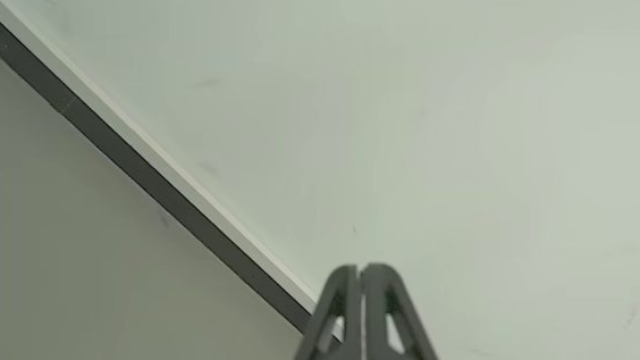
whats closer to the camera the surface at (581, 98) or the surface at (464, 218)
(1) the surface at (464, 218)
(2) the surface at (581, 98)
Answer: 2
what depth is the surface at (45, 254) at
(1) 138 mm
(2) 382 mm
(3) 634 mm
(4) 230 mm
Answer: 3
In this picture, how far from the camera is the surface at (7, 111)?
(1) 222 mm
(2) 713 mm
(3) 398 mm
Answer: 2
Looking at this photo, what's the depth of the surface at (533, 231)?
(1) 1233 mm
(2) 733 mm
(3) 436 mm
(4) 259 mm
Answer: 2
